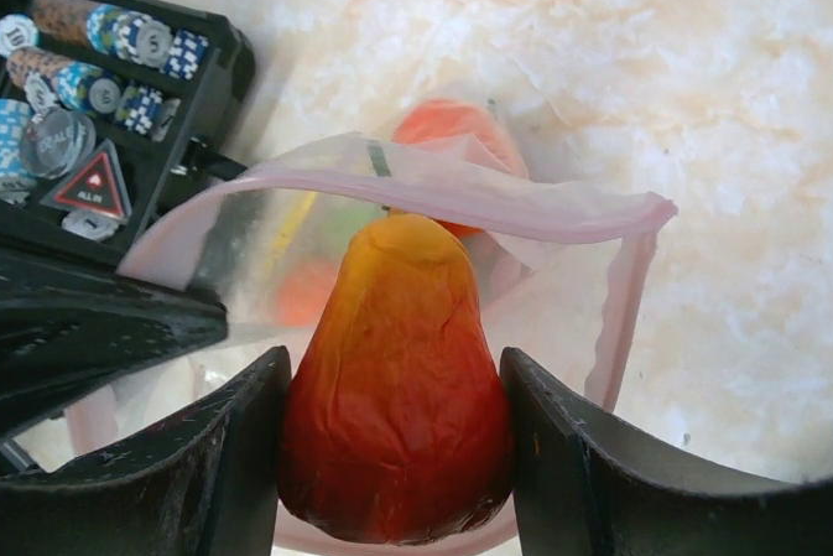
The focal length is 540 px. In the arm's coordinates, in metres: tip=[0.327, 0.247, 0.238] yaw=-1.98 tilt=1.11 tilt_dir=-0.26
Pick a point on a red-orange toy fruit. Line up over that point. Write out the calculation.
Red-orange toy fruit: at (396, 408)
Where the gripper would land: (399, 359)
Gap right in the picture ≈ 0.011 m
Gap up in the picture ≈ -0.013 m
Picture right, in the arm's axes = (cos(yaw), sin(yaw)) = (cos(-1.98), sin(-1.98)) = (-0.398, -0.917)
Picture up, in the arm's axes = (-sin(yaw), cos(yaw)) = (0.917, -0.398)
Move = gap right × picture right + gap up × picture up = 0.011 × (-0.398, -0.917) + (-0.013) × (0.917, -0.398) = (-0.016, -0.005) m
Target = tip + move = (0.327, 0.247) + (-0.016, -0.005) = (0.311, 0.242) m
Length of the move = √((-0.016)² + (-0.005)²) = 0.017 m
Already lined up (within 0.02 m)? 0.017 < 0.02, so yes
